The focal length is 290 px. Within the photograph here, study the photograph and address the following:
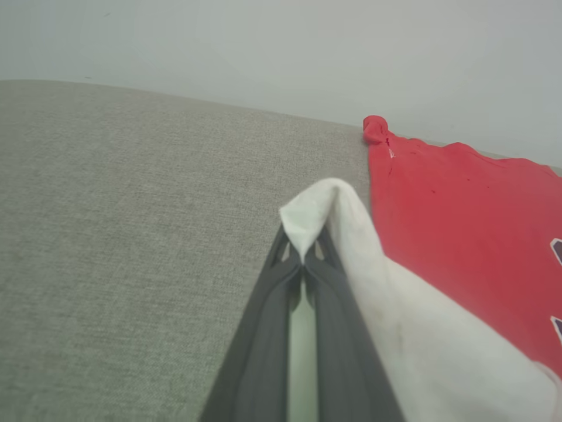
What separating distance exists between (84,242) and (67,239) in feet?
0.034

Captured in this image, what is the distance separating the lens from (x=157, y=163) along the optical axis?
9.01 inches

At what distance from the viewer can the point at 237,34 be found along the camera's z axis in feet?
1.501

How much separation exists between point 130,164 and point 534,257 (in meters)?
0.308

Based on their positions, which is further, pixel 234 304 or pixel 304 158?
pixel 304 158

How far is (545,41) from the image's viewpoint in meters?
0.394

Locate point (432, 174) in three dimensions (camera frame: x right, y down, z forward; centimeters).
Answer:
(14.6, -3.5, 25.9)

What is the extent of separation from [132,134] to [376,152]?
0.225 metres

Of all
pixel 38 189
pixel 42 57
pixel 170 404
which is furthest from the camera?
pixel 42 57

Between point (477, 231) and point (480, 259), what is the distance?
0.097ft

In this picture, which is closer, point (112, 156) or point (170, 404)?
point (170, 404)

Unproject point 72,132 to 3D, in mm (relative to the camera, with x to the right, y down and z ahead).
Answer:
(-174, -66, 253)

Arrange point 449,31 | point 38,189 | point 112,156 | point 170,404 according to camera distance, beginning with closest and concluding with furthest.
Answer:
point 170,404, point 38,189, point 112,156, point 449,31

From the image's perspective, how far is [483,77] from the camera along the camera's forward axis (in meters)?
0.443

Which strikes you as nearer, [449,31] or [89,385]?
[89,385]

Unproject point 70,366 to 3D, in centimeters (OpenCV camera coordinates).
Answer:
(-8.5, 6.3, 12.4)

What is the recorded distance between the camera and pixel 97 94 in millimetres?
330

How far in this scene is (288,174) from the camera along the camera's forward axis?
234 millimetres

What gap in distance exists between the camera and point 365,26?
42.4 cm

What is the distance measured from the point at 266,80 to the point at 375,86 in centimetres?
19.2

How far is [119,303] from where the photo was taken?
144 mm

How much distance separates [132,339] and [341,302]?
10.9cm

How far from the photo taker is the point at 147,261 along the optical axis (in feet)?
0.531
